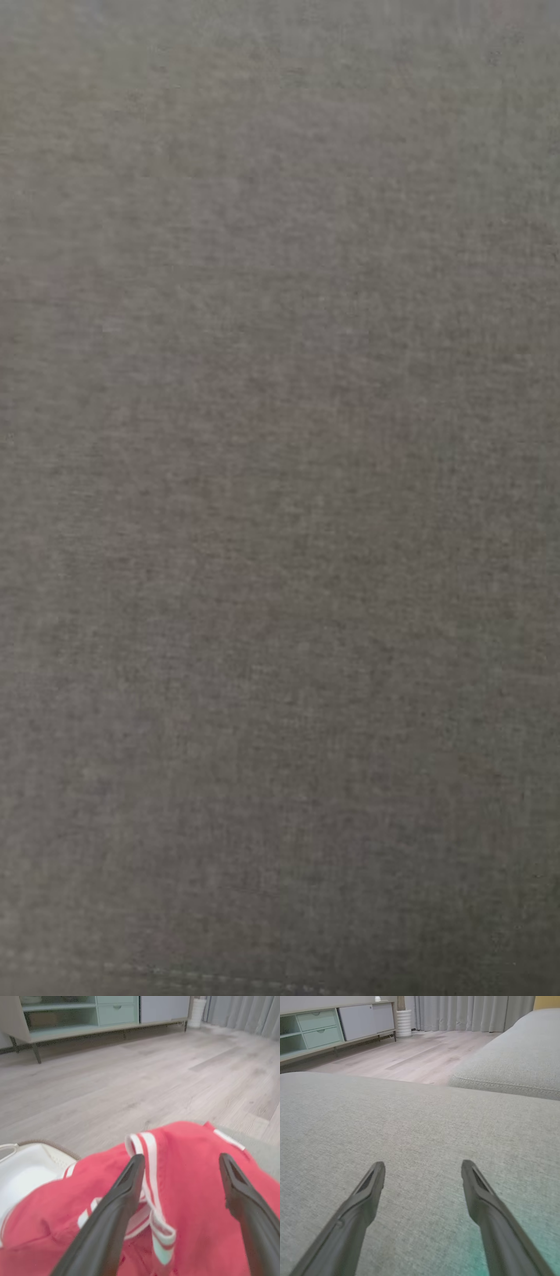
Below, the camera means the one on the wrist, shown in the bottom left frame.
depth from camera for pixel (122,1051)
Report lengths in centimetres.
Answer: about 181.0 centimetres
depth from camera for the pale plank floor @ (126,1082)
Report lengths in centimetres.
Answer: about 129.4 centimetres
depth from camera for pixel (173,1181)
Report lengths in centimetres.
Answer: about 11.9 centimetres
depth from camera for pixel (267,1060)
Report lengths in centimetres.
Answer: about 180.5 centimetres
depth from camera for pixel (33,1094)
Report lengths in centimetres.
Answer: about 117.3 centimetres
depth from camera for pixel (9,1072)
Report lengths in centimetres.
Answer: about 141.8 centimetres
